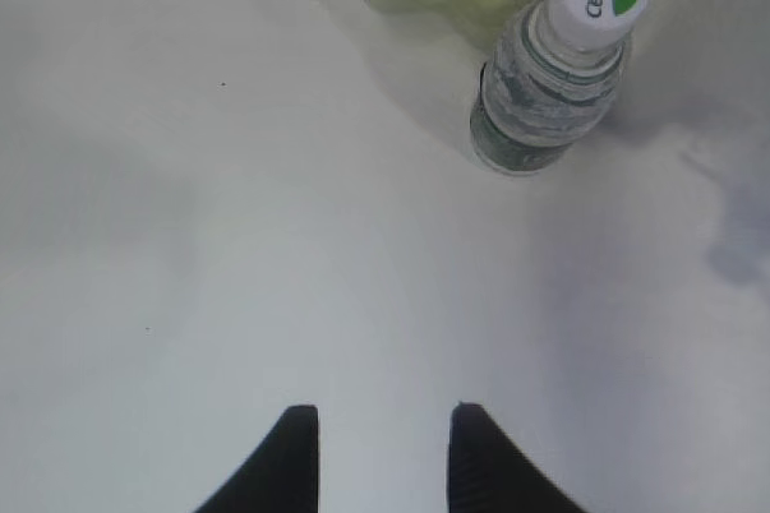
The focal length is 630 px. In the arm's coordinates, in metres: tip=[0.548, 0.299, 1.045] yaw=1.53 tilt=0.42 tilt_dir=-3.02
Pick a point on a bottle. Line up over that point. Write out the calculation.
Bottle: pixel (553, 73)
Going straight down, the gripper lands at: (406, 362)
Offset right in the picture ~ 0.059 m
Offset up in the picture ~ 0.127 m
Picture right, in the arm's axes = (cos(yaw), sin(yaw)) = (cos(1.53), sin(1.53)) = (0.041, 0.999)
Picture up, in the arm's axes = (-sin(yaw), cos(yaw)) = (-0.999, 0.041)
Move = offset right * picture right + offset up * picture up = 0.059 * (0.041, 0.999) + 0.127 * (-0.999, 0.041) = (-0.124, 0.064) m
Goal = tip + move = (0.548, 0.299) + (-0.124, 0.064) = (0.424, 0.363) m
Distance to move = sqrt((-0.124)**2 + 0.064**2) = 0.140 m
Lined up already (within 0.02 m)? 0.140 >= 0.02, so no
